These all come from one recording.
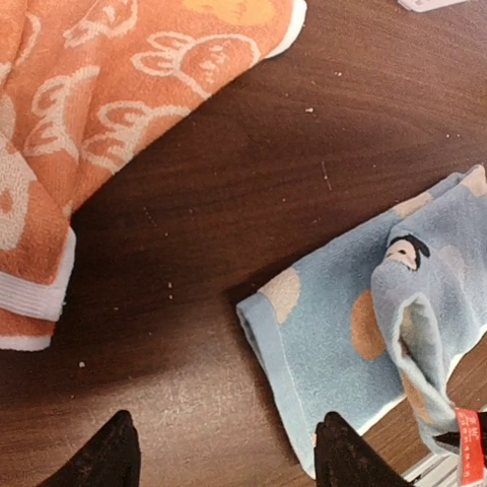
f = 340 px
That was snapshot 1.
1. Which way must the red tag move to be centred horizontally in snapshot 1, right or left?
Left.
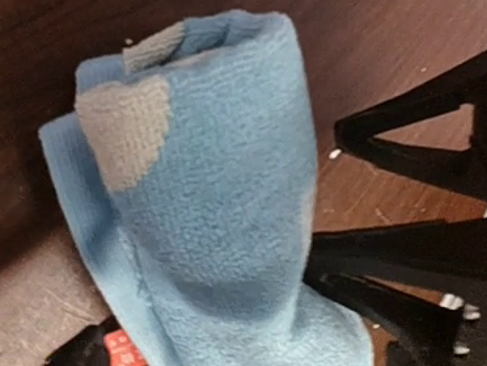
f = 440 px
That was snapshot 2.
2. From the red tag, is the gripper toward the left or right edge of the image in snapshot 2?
Right.
